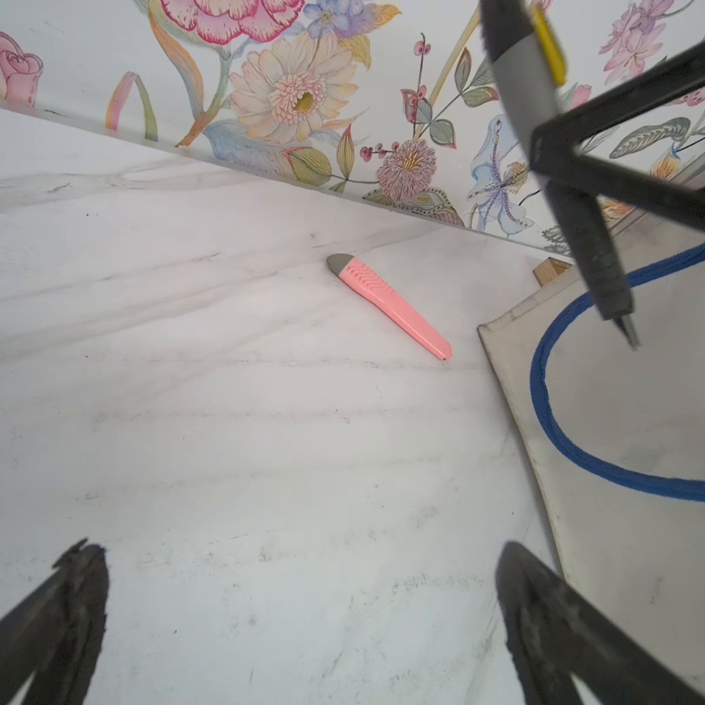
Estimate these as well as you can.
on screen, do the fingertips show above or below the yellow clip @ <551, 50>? In the image, the fingertips are below the yellow clip @ <551, 50>.
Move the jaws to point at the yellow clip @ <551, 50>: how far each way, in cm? To aim the arm at the yellow clip @ <551, 50>, jog it 9.1cm right and 11.3cm up.
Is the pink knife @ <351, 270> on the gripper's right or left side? For alignment with the pink knife @ <351, 270>, the direction of travel is right.
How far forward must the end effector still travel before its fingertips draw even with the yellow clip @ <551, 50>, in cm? For the fingertips to be even with the yellow clip @ <551, 50>, the arm must advance 11.3cm.
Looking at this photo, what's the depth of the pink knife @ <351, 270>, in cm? Looking through the camera, the pink knife @ <351, 270> is about 40.0cm away.
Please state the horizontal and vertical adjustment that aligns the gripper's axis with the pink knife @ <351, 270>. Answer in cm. The in-plane displacement from the gripper axis to the pink knife @ <351, 270> amounts to 4.7cm right and 3.0cm down.
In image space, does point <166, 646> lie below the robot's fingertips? Yes.
